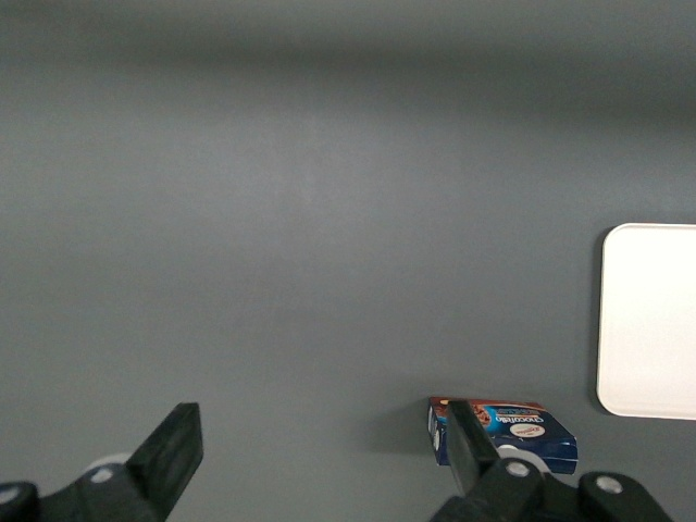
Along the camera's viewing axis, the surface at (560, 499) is ten centimetres out.
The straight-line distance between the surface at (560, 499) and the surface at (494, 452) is two centimetres.
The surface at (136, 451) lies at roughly twelve centimetres from the camera.
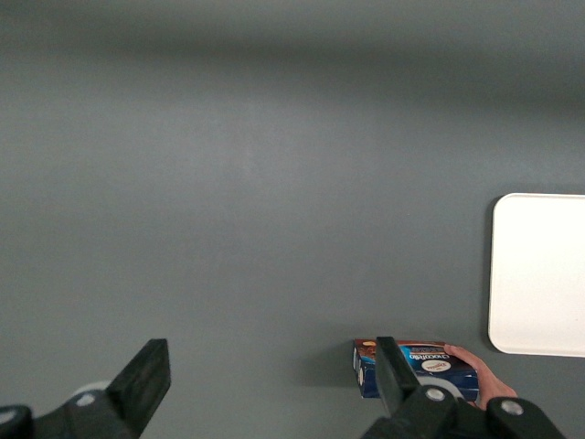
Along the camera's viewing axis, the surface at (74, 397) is eleven centimetres out.
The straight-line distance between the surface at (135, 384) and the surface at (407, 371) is nine centimetres.
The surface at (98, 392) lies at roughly eleven centimetres from the camera.
